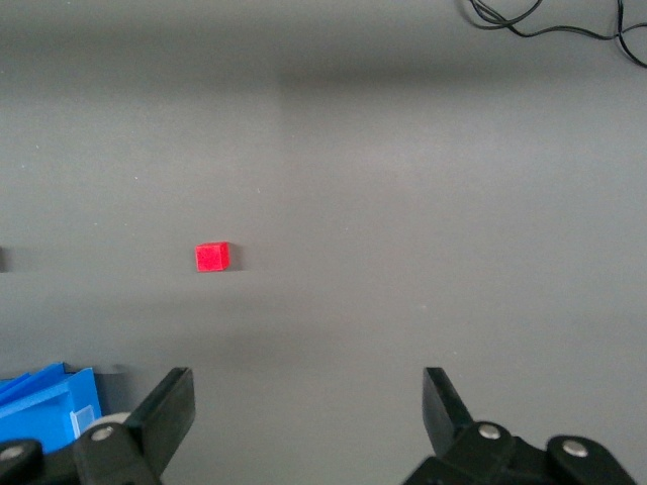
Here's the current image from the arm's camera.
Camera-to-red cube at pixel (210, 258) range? around 53.4 cm
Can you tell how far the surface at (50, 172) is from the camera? around 56.4 cm
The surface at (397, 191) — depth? around 55.5 cm
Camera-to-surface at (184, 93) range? around 54.5 cm
